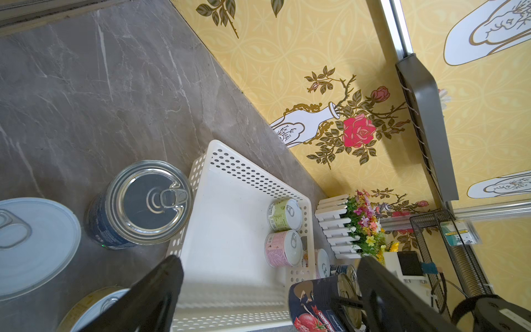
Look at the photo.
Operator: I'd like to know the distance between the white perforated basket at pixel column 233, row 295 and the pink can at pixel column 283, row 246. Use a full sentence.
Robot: The straight-line distance between the white perforated basket at pixel column 233, row 295 and the pink can at pixel column 283, row 246 is 0.140 m.
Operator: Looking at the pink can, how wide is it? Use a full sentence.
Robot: The physical width of the pink can comes out to 0.094 m.
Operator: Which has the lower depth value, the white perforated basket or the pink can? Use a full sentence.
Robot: In this photo, of the white perforated basket and the pink can, the one closer to the camera is the white perforated basket.
